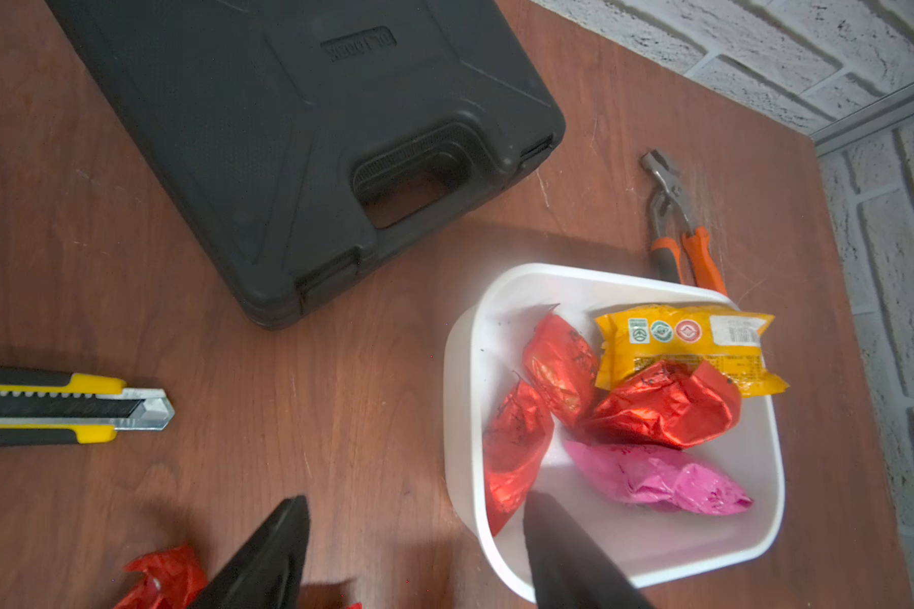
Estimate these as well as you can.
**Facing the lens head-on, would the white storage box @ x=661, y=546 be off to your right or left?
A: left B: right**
A

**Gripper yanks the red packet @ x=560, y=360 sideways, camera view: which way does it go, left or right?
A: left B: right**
A

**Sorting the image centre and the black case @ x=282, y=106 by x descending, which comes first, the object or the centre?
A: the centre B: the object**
A

